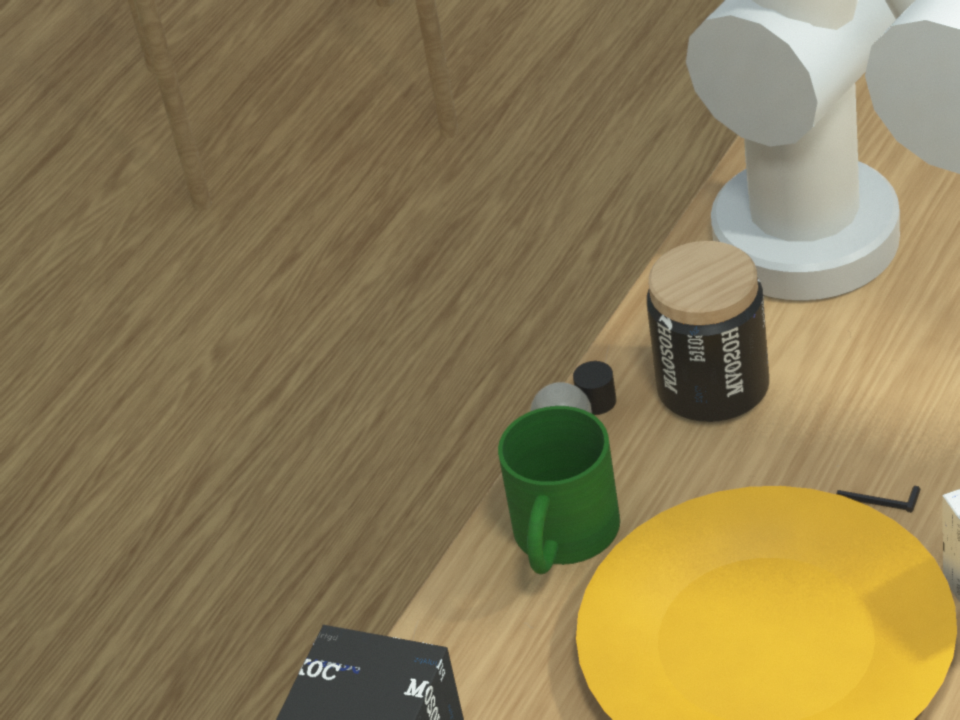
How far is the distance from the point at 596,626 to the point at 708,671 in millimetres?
77

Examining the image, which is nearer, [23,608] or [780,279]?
[780,279]

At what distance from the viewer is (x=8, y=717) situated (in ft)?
8.924

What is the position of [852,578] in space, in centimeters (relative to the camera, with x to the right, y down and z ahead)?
(23.8, 14.0, 148.4)

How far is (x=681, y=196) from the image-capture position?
128.00 inches

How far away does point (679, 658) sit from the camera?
57.39 inches

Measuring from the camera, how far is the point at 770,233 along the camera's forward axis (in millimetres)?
1694

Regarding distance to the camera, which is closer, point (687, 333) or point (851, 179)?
point (687, 333)

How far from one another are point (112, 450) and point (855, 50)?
5.451 feet

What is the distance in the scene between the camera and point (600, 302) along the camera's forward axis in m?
3.111

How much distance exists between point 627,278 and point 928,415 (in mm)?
1562

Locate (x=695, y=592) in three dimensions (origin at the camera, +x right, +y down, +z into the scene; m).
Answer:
(0.139, 0.150, 1.496)

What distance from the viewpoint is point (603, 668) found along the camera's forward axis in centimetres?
144.5

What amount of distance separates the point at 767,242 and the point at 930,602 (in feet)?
1.139

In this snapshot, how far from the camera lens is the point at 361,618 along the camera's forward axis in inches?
108.53

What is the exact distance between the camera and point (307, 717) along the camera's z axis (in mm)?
1201
